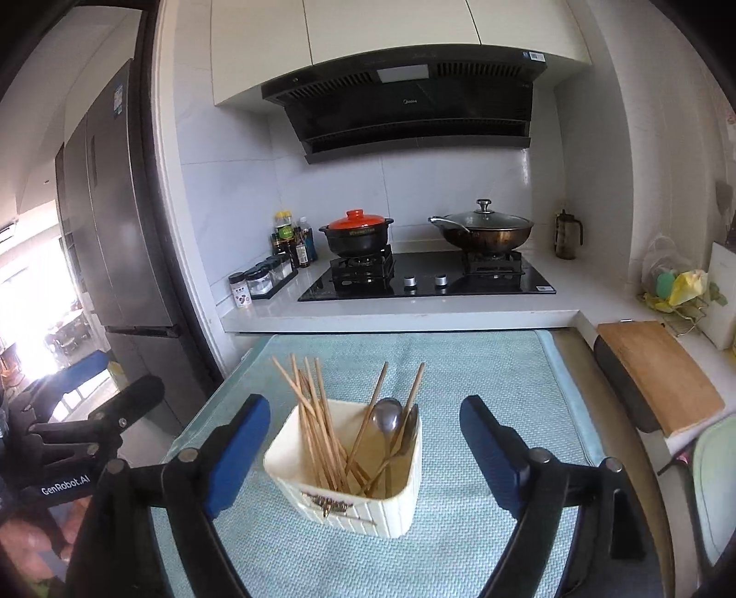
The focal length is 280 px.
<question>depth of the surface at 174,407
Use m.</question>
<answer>1.070 m</answer>
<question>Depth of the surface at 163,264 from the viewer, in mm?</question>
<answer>686 mm</answer>
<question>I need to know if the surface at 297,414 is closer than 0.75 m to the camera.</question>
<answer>yes</answer>
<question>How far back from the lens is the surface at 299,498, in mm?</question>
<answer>258 mm</answer>
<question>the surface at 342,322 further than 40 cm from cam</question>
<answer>yes</answer>
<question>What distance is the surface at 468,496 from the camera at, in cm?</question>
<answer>29.6 cm</answer>
